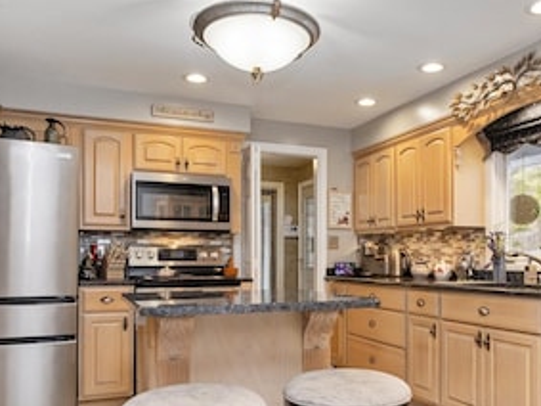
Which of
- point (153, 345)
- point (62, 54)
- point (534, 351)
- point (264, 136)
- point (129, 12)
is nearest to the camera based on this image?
point (153, 345)

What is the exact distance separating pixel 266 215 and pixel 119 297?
351cm

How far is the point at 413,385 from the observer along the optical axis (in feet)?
11.6

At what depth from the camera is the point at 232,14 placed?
7.03 ft

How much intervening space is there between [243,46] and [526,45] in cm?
204

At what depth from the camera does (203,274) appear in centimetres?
443

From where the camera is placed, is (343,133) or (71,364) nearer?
(71,364)

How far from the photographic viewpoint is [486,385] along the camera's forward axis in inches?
113

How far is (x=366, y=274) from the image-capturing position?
5191 mm

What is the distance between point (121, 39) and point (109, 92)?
3.39 feet

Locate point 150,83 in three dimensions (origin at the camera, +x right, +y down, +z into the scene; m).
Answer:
(-0.89, -0.87, 4.22)

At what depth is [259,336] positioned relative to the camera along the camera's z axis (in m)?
2.21

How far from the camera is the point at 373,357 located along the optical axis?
4.07 m

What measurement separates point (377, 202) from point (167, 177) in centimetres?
194

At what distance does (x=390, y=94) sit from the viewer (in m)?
4.44

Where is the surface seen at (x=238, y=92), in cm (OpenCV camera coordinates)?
(-24, -86, 446)

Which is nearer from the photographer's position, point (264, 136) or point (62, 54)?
point (62, 54)

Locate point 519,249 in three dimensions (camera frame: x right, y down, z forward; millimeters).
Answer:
(1814, 349, 3720)

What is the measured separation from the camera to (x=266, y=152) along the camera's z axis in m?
5.07

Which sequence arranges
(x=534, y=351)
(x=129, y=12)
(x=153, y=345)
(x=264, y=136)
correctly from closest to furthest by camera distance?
(x=153, y=345), (x=534, y=351), (x=129, y=12), (x=264, y=136)

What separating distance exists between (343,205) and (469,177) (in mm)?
1568

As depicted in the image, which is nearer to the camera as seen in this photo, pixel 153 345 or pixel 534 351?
pixel 153 345

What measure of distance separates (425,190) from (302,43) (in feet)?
7.57
